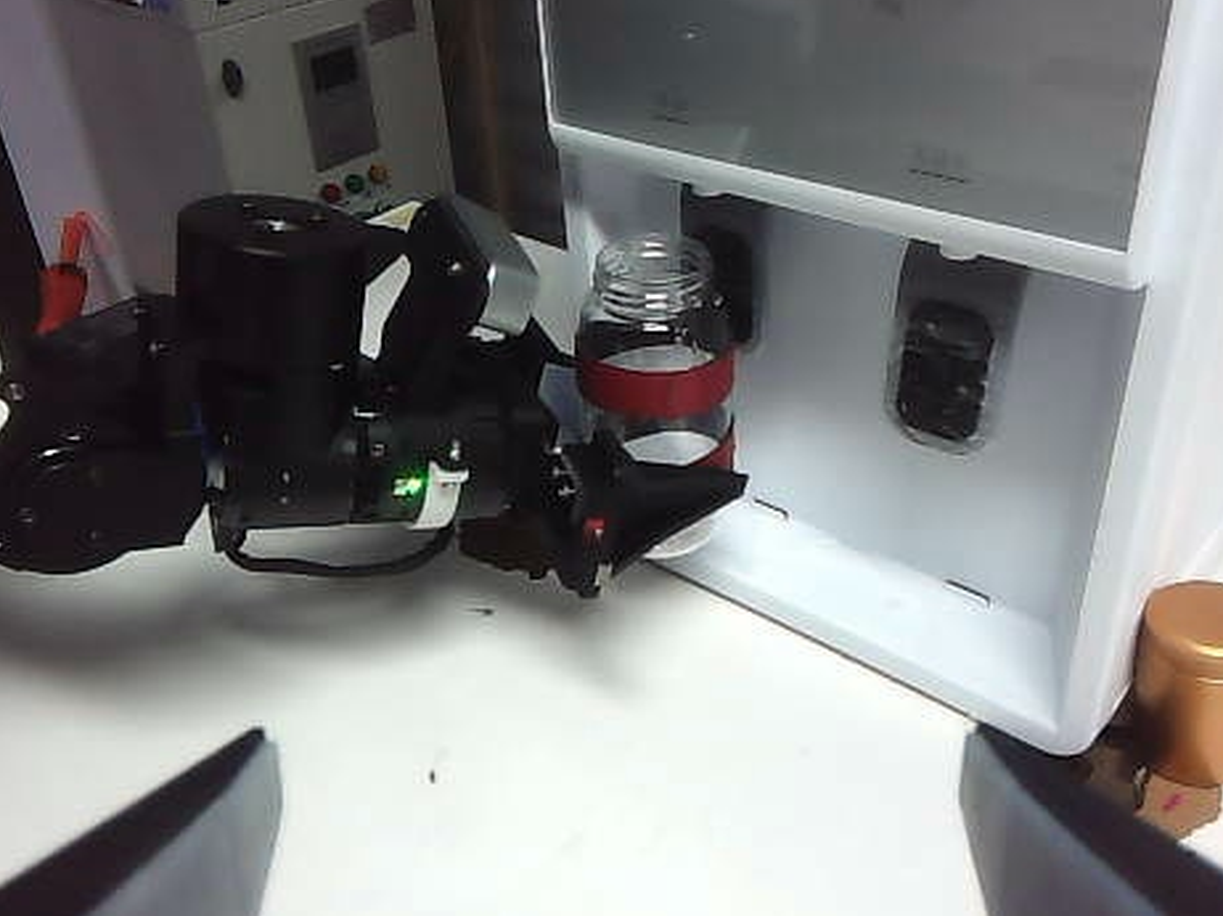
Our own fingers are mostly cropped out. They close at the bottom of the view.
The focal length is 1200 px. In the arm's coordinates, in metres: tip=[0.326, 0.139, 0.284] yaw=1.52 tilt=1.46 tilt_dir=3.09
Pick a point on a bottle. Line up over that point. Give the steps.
Bottle: at (655, 353)
Going straight down, the gripper lands: below the picture
Gap right in the picture ≈ 0.017 m
Gap up in the picture ≈ 0.327 m
Picture right, in the arm's axes = (cos(yaw), sin(yaw)) = (cos(1.52), sin(1.52)) = (0.051, 0.999)
Picture up, in the arm's axes = (-sin(yaw), cos(yaw)) = (-0.999, 0.051)
Move = gap right × picture right + gap up × picture up = 0.017 × (0.051, 0.999) + 0.327 × (-0.999, 0.051) = (-0.326, 0.034) m
Target = tip + move = (0.326, 0.139) + (-0.326, 0.034) = (0.000, 0.173) m
Length of the move = √((-0.326)² + 0.034²) = 0.328 m
Lined up already (within 0.02 m)? 0.328 ≥ 0.02, so no
